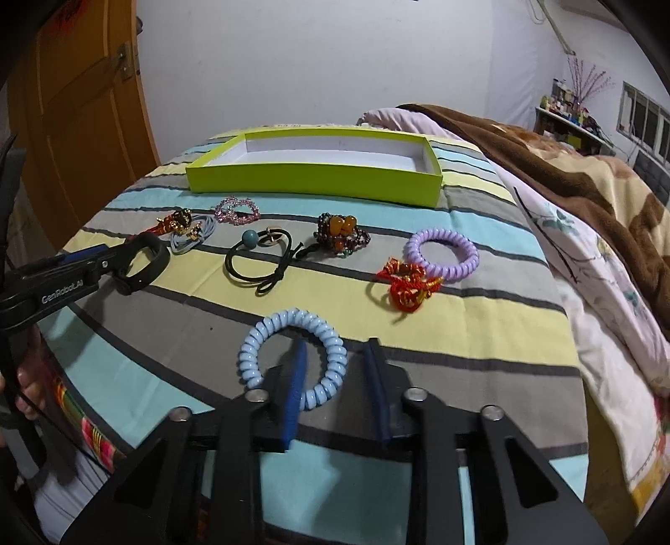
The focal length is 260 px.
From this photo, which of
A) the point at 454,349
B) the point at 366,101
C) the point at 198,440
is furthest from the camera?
the point at 366,101

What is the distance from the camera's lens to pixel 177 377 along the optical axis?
11.2 centimetres

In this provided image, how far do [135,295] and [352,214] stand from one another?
0.624 feet

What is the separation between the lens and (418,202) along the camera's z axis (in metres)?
0.221

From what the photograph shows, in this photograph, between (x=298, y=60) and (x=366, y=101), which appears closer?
(x=298, y=60)

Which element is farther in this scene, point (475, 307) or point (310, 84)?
point (310, 84)

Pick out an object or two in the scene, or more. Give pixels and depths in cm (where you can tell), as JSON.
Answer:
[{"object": "light blue coil hair tie", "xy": [293, 356]}, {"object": "purple coil tie", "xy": [444, 254]}, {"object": "brown blanket", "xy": [586, 168]}, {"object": "black band", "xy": [145, 268]}, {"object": "black elastic", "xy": [260, 256], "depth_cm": 18.0}, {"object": "empty lime green box", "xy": [310, 176], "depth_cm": 22.5}]

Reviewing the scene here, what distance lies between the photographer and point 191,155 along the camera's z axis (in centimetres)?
39.3

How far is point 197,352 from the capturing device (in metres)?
0.124

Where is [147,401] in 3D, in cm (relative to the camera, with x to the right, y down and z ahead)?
(-9.9, 6.4, 9.9)

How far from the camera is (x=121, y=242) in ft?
0.684

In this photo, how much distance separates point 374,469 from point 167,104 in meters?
1.542

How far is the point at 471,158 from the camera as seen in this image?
1.090 ft

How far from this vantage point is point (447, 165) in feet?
0.970

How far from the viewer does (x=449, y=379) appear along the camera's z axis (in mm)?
112

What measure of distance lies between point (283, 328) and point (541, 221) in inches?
17.15

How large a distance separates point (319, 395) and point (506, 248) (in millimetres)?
187

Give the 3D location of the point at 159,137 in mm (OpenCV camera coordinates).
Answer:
(-939, -778, 991)
